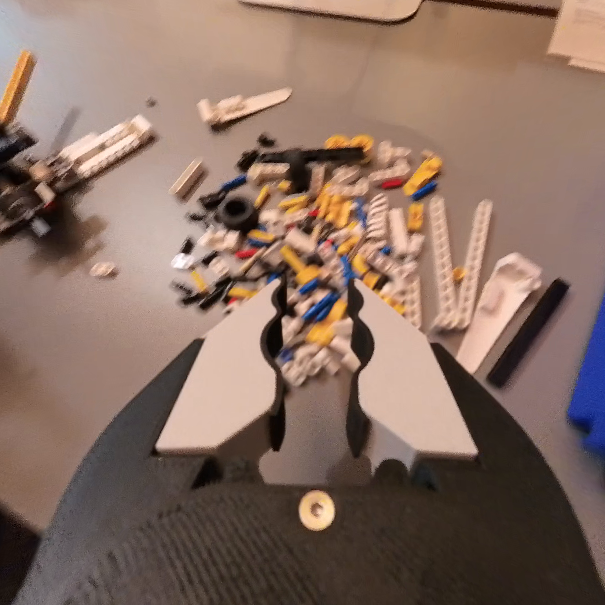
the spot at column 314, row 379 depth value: 7.0 in
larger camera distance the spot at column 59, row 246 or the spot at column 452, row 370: the spot at column 59, row 246
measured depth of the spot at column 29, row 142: 10.3 in
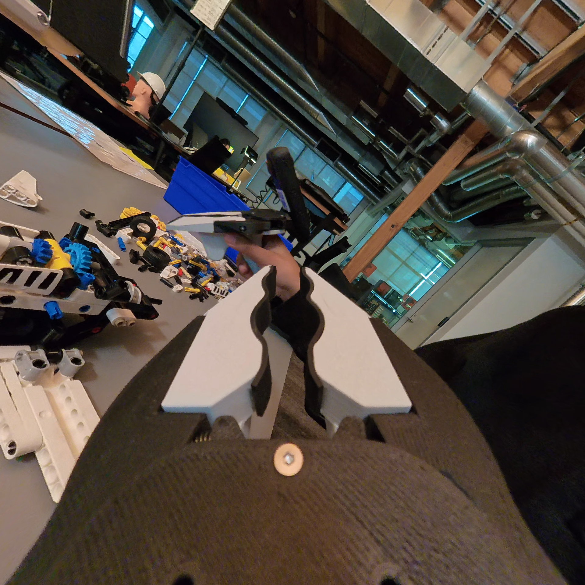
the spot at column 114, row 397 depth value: 5.9 in
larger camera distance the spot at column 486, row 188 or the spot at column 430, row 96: the spot at column 486, row 188
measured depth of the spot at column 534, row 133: 76.0 in
